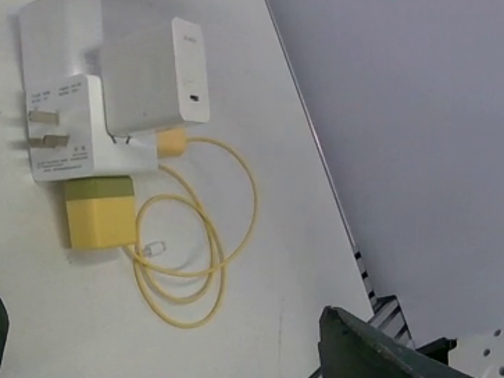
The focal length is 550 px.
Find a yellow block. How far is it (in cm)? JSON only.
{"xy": [100, 213], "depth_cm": 33.9}
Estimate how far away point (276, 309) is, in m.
0.54
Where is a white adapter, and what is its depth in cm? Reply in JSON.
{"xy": [57, 109], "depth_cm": 33.1}
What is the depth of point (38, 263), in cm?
33.8
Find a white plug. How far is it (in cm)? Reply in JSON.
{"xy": [154, 79], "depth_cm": 29.8}
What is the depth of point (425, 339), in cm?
77.9
